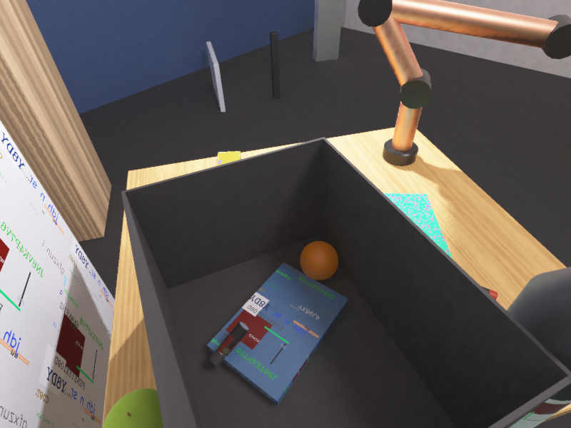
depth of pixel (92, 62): 243.6 cm.
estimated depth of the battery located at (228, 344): 48.2 cm.
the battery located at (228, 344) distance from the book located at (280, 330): 8.2 cm.
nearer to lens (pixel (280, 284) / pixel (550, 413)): Pixel (550, 413).
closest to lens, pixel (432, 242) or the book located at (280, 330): Pixel (432, 242).
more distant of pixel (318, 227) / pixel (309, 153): Pixel (318, 227).
